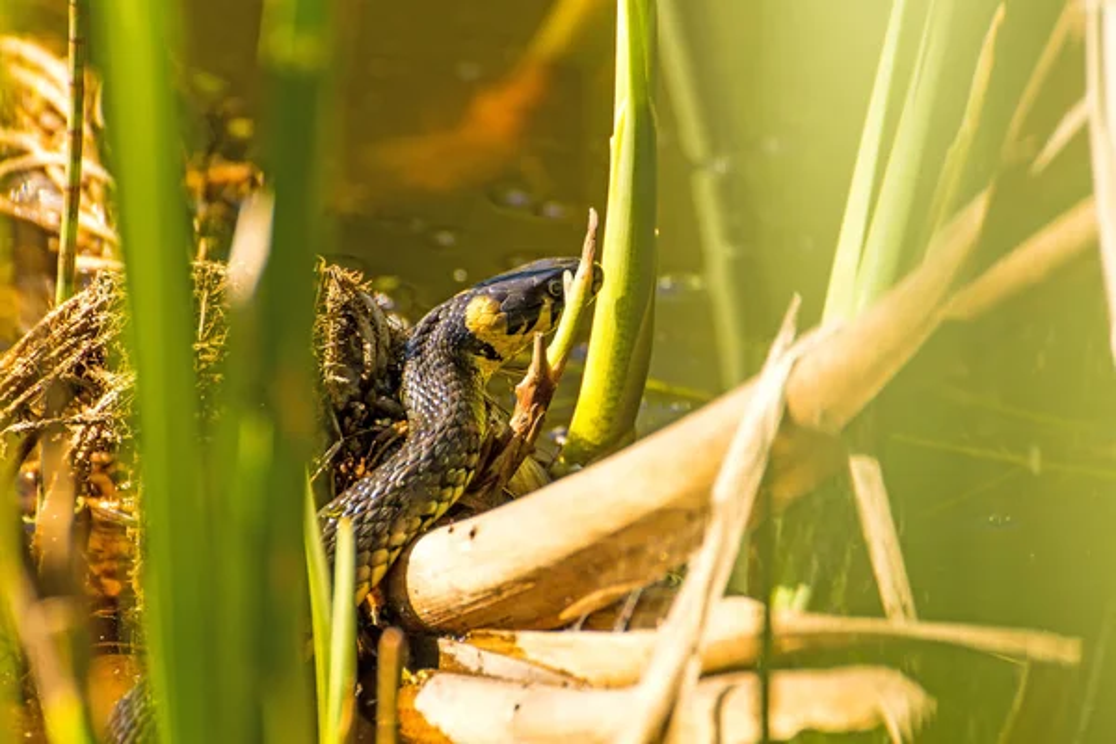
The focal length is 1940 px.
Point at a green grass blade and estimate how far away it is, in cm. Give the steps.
Pixel: (318, 609)
Edge pixels: (307, 482), (326, 741)
Apparent span = √((326 − 307)² + (741 − 482)²) = 260 px
Real span ≈ 5.3 cm
Distance = focal length × real span / apparent span = 1940 × 5.3 / 260 = 39.5 cm
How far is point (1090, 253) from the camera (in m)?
0.414
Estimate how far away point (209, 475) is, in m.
0.318
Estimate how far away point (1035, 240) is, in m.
0.401
